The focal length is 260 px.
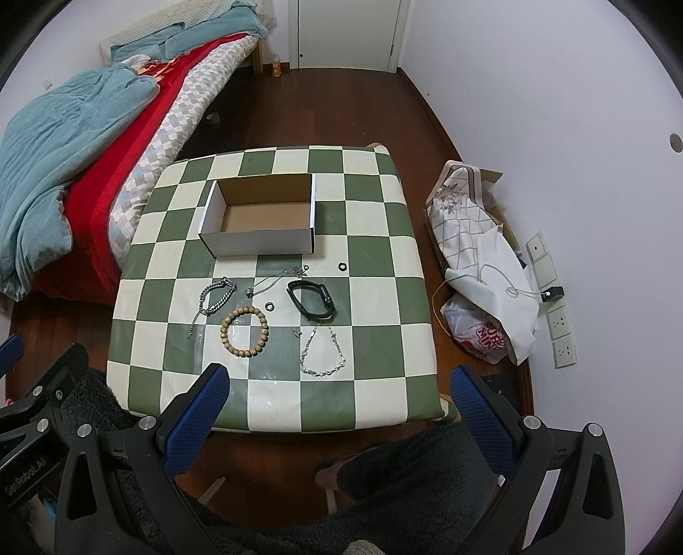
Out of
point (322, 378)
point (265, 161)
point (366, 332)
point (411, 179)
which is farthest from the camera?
point (411, 179)

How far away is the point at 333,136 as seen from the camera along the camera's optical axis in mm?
1239

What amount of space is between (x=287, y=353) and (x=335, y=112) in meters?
1.532

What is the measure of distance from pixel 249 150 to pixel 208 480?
37.99 inches

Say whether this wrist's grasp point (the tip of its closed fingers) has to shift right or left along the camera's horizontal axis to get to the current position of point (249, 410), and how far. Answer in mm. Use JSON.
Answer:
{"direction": "left", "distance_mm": 128}

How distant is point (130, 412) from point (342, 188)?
577 millimetres

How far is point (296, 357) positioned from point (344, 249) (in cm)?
19.3

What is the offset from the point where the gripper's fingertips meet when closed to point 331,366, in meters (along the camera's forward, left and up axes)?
(0.235, 0.013, -0.072)

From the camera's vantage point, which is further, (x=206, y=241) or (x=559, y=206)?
(x=559, y=206)

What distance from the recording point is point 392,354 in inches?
14.82

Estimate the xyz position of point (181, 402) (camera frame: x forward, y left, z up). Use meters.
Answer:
(0.075, 0.056, -0.040)

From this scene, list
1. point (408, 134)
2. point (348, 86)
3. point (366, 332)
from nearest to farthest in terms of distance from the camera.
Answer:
1. point (366, 332)
2. point (408, 134)
3. point (348, 86)

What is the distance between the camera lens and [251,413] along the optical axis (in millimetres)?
328

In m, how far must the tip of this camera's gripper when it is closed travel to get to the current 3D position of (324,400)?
0.246

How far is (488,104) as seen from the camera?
797mm

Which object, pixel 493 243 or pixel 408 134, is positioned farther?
pixel 408 134

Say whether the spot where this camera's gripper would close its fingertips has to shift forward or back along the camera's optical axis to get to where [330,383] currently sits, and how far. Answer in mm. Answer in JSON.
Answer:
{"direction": "forward", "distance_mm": 226}

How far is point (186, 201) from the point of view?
0.466 meters

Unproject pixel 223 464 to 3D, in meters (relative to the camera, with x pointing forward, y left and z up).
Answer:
(0.635, 0.366, -0.548)

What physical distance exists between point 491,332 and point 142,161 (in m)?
1.092

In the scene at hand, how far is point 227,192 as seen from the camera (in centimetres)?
43.0

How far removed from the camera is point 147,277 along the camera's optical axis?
0.394 meters

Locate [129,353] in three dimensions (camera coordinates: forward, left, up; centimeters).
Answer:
(33.7, 36.2, -10.9)

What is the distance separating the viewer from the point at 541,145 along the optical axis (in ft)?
1.922

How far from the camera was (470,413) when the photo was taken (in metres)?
0.087

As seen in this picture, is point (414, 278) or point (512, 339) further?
point (512, 339)

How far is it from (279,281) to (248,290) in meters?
0.051
